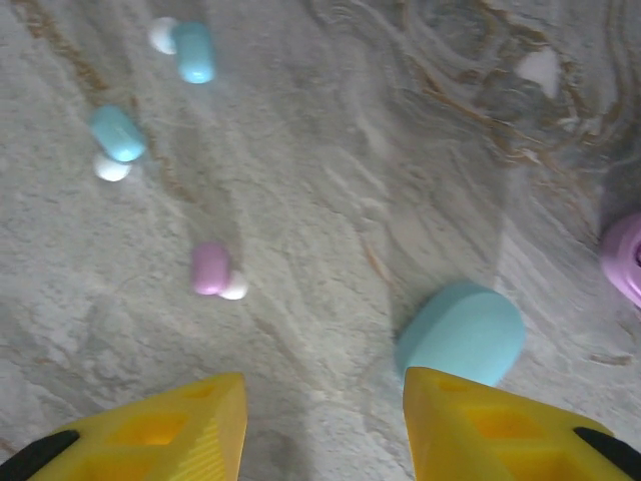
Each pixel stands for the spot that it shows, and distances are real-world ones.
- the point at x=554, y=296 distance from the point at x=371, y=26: 0.15 m
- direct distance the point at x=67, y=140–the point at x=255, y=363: 0.12 m
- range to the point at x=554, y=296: 0.19 m
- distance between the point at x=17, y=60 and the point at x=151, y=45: 0.05 m
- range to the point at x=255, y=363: 0.18 m
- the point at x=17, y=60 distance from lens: 0.15 m
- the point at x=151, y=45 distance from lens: 0.15 m
